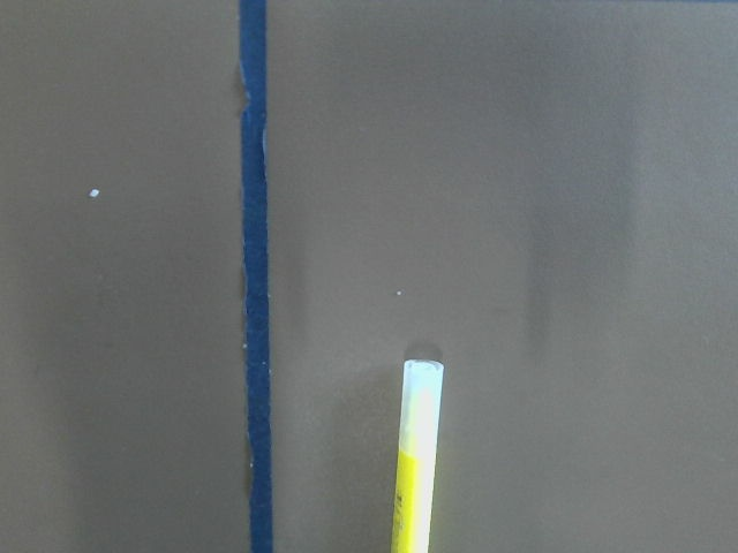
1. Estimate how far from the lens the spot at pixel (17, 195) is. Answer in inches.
around 8.3 in
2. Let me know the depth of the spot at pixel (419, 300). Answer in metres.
around 0.216 m
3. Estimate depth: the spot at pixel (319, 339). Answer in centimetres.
around 21.9 cm
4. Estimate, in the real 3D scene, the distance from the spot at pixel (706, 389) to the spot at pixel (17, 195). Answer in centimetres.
around 29.1 cm
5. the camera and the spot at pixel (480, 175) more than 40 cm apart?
no
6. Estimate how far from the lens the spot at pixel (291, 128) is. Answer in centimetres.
around 20.5 cm
